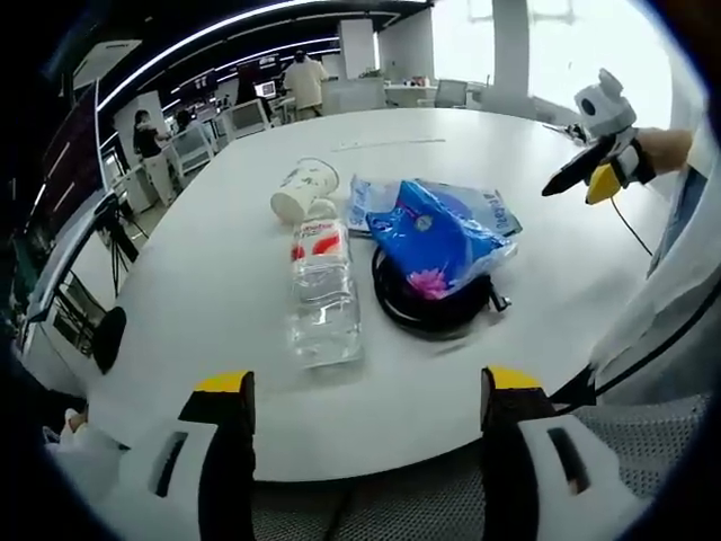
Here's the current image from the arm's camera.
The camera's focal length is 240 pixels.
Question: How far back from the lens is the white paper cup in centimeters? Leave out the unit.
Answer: 28.5

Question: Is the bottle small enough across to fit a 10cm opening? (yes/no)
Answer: Yes.

